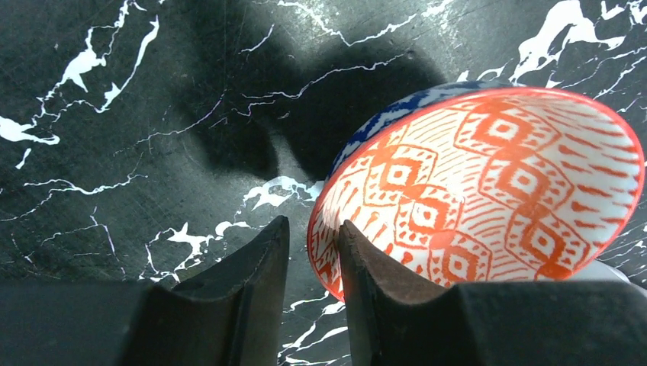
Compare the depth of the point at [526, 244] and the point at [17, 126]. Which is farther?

the point at [526, 244]

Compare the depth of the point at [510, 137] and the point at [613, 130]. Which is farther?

the point at [510, 137]

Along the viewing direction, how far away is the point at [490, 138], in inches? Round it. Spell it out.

six inches

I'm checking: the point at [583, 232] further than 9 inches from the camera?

no

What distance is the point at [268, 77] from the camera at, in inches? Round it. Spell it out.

five inches

